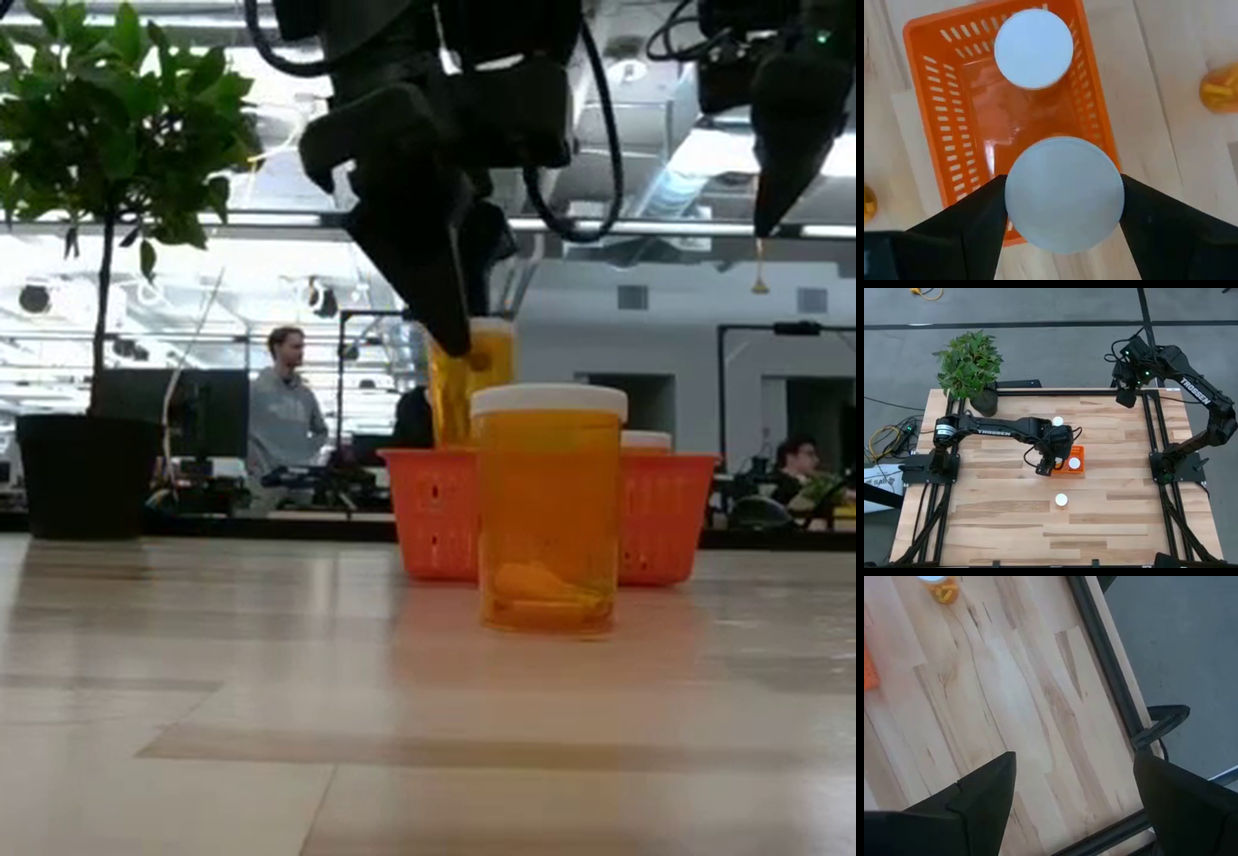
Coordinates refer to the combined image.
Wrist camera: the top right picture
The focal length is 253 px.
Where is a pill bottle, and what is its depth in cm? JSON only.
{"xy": [1063, 194], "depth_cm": 9.3}
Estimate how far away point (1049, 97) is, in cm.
21.0
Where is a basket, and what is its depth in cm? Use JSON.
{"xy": [959, 133], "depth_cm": 19.0}
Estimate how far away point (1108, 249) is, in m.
0.214
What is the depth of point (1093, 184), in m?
0.092
